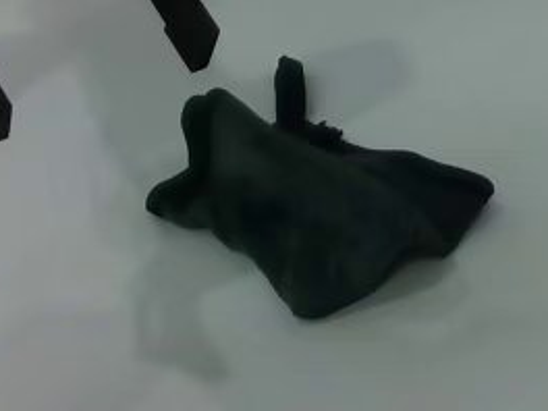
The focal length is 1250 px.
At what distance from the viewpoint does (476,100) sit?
0.541 meters

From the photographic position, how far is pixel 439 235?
454 mm

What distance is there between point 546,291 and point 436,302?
0.130ft

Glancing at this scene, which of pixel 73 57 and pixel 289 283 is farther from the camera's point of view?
pixel 73 57

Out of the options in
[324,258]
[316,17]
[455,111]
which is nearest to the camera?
[324,258]

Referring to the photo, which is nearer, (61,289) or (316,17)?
(61,289)

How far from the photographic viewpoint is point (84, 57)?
24.85 inches

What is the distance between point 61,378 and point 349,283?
0.109 m

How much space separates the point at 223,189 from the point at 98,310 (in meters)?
0.066

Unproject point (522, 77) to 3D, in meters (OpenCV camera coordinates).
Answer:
(0.109, -0.057, 0.549)

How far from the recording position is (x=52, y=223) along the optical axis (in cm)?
53.1

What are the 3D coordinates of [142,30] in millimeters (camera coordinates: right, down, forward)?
(-66, -88, 643)

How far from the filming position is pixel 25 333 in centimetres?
48.1

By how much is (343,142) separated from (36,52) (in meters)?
0.197

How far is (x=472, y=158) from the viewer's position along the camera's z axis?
0.511 meters

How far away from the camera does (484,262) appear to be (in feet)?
1.513

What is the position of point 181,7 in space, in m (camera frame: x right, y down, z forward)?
(-0.029, -0.062, 0.400)

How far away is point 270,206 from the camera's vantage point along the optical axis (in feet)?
1.527

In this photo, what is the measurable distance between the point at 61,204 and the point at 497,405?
0.720 feet

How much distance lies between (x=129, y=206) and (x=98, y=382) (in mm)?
100

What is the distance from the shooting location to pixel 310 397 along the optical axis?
42.7 centimetres

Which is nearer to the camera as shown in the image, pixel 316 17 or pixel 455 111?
pixel 455 111

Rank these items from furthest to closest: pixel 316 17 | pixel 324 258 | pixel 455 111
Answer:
pixel 316 17
pixel 455 111
pixel 324 258
